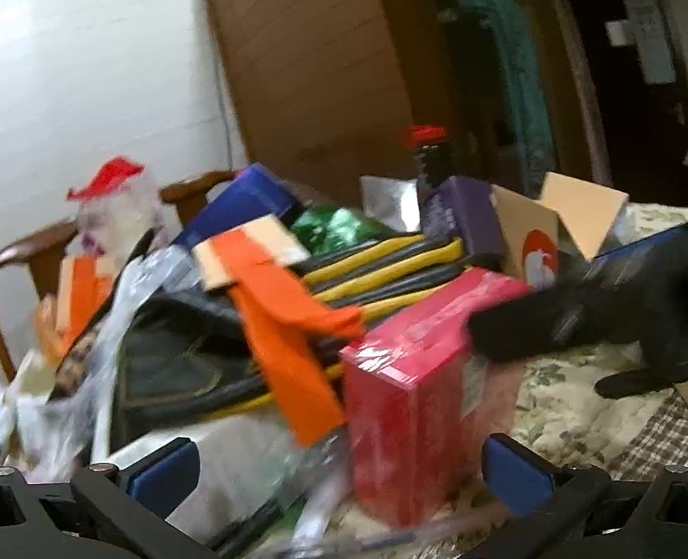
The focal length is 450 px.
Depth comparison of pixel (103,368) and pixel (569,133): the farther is pixel (569,133).
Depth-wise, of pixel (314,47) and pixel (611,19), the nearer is pixel (314,47).
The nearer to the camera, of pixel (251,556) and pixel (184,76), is pixel (251,556).
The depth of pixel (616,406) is 22 cm.
